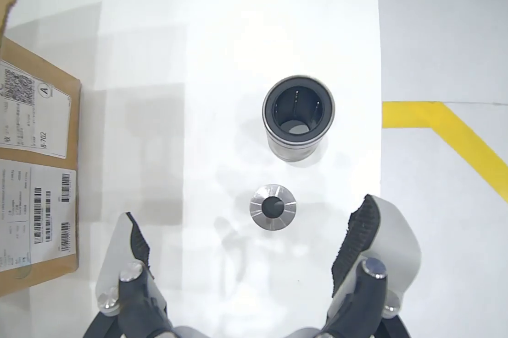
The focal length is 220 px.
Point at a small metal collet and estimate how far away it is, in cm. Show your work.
Location: (274, 207)
Opposite edges: (249, 207), (296, 207)
Size in the image = 296 - 249 = 47 px
Physical size ≈ 3.7 cm
Depth = focal length × physical size / size in the image = 220 × 3.7 / 47 = 17.3 cm
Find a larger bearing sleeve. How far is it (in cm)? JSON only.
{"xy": [297, 117], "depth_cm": 21.3}
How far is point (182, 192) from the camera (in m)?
0.242
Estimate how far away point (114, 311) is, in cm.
7.7
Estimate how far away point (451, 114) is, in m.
0.746
